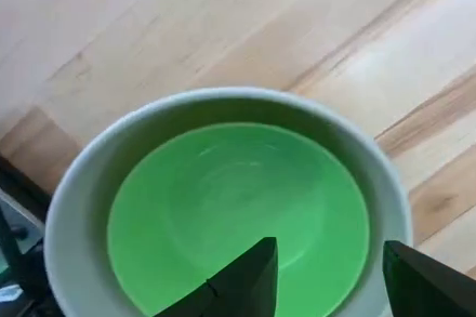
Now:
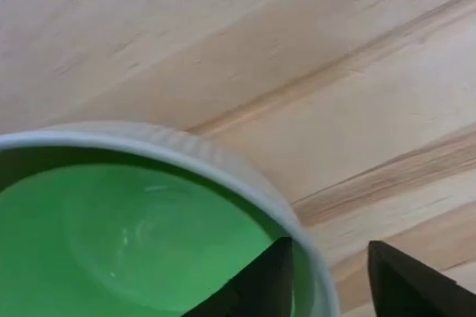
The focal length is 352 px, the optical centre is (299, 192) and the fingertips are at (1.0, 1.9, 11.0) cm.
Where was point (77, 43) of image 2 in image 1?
[153, 61]
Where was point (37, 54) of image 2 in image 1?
[124, 74]
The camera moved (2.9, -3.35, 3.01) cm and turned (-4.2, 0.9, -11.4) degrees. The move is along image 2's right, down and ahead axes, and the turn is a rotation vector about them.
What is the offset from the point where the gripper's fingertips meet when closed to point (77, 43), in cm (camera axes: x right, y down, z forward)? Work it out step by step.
In image 1: (153, 61)
Lens distortion: small
Corrected for the turn = (153, 61) rotated by (4.2, -0.9, 11.4) degrees = (174, 2)
Shift in x = 174 - 77 = 97 px
Pixels from centre = 174 - 299 = -125 px
Depth = (focal length × move right - pixels from centre × move ahead) / shift = (352 × 2.9 - (-125) × 3.01) / 97 = (1020.8 - (-376.25)) / 97 = 1397.05 / 97 = 14.4 cm
Right of the camera ≈ -9.2 cm
Down from the camera ≈ -6.2 cm
From the fingertips = (right, down, depth) - fingertips = (-9.2, -6.2, 14.4) - (1.0, 1.9, 11.0) = (-10.2, -8.1, 3.4) cm
Would the fingertips close on that exact spot? no
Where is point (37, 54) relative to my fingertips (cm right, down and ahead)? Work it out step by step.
In image 1: (124, 74)
Lens distortion: small
Corrected for the turn = (124, 74) rotated by (4.2, -0.9, 11.4) degrees = (142, 9)
Shift in x = 142 - 37 = 105 px
Pixels from centre = 142 - 299 = -157 px
Depth = (focal length × move right - pixels from centre × move ahead) / shift = (352 × 2.9 - (-157) × 3.01) / 105 = (1020.8 - (-472.57)) / 105 = 1493.37 / 105 = 14.2 cm
Right of the camera ≈ -10.8 cm
Down from the camera ≈ -5.7 cm
From the fingertips = (right, down, depth) - fingertips = (-10.8, -5.7, 14.2) - (1.0, 1.9, 11.0) = (-11.8, -7.6, 3.2) cm
Would the fingertips close on that exact spot? no
